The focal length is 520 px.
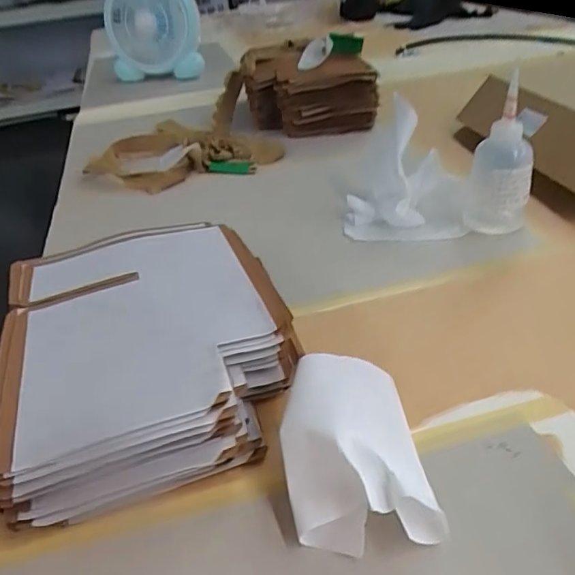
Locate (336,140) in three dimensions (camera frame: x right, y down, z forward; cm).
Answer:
(8.2, -24.5, 86.2)

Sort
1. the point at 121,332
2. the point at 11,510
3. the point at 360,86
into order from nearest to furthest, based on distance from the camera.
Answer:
the point at 11,510 < the point at 121,332 < the point at 360,86

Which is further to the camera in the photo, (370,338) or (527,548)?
(370,338)

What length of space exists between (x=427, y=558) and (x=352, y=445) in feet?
0.239

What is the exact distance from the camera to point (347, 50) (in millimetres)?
848

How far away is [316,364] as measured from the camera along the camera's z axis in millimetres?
346

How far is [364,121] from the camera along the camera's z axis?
2.855 feet

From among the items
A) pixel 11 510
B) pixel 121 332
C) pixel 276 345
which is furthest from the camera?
pixel 121 332

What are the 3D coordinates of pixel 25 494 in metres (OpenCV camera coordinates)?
(-0.150, 0.119, 0.297)

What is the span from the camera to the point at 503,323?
48.9 centimetres

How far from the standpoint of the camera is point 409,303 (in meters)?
0.493

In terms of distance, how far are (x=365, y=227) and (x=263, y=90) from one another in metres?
0.379

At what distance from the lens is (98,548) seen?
0.312 meters

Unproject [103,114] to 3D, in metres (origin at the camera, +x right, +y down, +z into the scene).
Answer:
(-0.386, -0.364, 1.085)

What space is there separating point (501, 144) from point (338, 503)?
39.9 cm

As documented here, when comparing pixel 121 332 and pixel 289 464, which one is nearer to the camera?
pixel 289 464

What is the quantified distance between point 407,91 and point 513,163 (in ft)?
1.672

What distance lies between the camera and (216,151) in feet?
2.641

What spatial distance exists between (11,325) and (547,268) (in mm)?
498

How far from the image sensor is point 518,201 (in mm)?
545

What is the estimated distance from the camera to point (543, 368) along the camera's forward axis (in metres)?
0.477

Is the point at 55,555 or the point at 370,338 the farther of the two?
the point at 370,338

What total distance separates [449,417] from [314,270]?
0.894 feet
